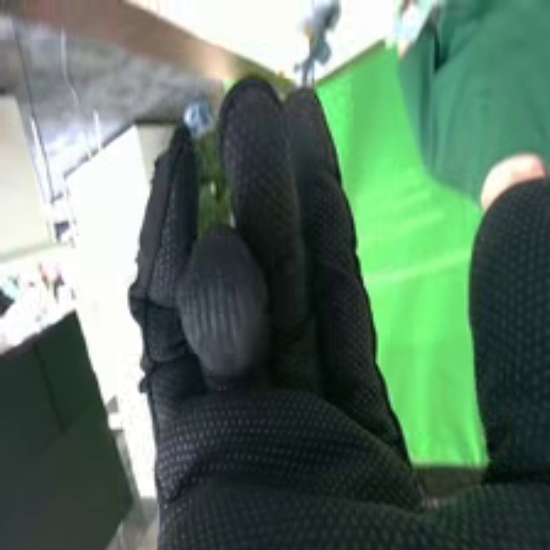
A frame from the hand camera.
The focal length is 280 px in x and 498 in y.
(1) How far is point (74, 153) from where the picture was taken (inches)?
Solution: 83.1 inches
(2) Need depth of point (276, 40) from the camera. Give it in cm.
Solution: 20.7 centimetres
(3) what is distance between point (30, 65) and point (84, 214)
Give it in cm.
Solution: 130.1 centimetres
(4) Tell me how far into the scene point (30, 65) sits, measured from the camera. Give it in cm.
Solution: 124.5 centimetres
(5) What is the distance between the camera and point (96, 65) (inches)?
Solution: 56.3 inches
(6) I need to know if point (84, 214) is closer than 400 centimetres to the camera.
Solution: Yes
